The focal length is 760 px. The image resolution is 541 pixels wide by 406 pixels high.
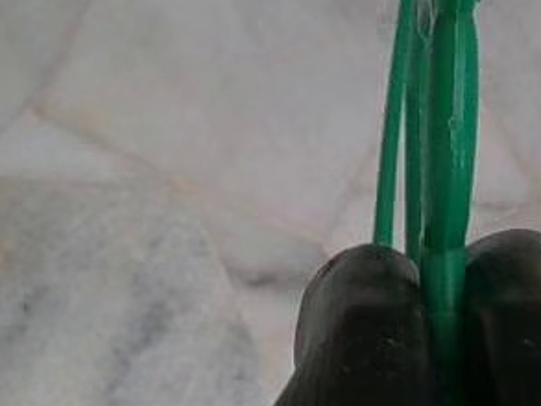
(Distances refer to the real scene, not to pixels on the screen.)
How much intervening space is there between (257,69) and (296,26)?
0.177 ft

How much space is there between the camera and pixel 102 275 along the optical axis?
2.373 ft

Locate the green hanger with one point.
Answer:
[442, 28]

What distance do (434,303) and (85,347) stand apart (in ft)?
2.241

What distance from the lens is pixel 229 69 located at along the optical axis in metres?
0.719

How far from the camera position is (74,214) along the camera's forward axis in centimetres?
73.8

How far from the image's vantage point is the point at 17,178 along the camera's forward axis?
2.483ft

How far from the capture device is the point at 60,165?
74.8 centimetres

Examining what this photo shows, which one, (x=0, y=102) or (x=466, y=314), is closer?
(x=466, y=314)

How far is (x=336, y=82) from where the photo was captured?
0.694m

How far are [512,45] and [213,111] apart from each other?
0.283 m

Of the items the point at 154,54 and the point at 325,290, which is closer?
the point at 325,290

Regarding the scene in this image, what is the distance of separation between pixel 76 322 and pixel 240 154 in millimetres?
218

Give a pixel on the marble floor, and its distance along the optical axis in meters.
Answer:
[26,67], 0.770 meters

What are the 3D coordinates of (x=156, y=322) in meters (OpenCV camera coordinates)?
(-0.102, 0.110, 0.706)

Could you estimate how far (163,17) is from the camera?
2.435 feet

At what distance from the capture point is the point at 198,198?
71.0 centimetres

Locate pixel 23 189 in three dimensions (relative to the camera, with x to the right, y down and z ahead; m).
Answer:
(-0.231, -0.012, 0.754)
